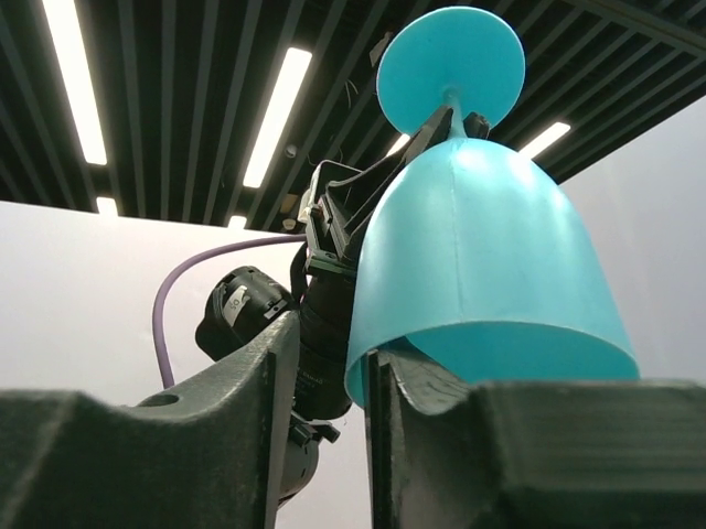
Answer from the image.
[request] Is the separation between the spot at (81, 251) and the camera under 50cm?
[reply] no
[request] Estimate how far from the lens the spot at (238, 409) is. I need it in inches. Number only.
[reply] 2.5
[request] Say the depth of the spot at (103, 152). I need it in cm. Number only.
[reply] 246.4
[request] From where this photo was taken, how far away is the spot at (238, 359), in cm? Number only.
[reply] 9.6
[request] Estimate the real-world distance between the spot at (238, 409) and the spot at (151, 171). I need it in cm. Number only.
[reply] 303.8
